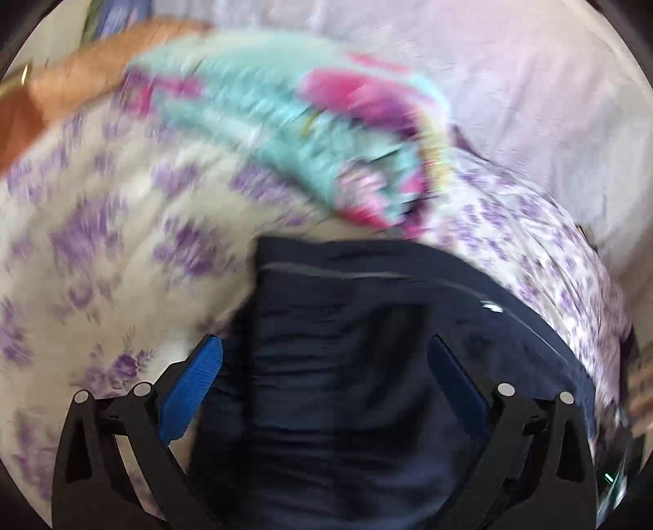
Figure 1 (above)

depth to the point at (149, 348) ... 10.8 cm
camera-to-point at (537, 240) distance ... 39.6 cm
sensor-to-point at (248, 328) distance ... 13.6 cm
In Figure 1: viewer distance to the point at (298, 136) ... 18.5 cm
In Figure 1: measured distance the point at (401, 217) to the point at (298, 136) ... 10.8 cm
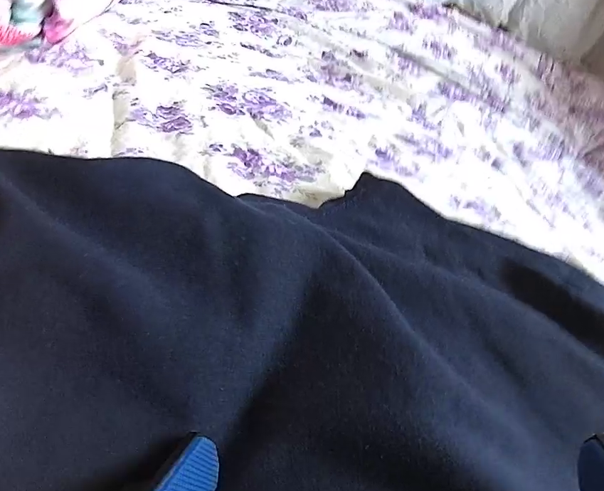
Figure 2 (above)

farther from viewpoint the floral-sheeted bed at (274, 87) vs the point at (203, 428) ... the floral-sheeted bed at (274, 87)
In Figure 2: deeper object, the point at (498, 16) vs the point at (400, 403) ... the point at (498, 16)
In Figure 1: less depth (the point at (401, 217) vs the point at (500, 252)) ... the point at (401, 217)
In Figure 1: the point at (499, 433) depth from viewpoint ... 4.3 cm
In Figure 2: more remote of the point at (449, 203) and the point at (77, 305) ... the point at (449, 203)
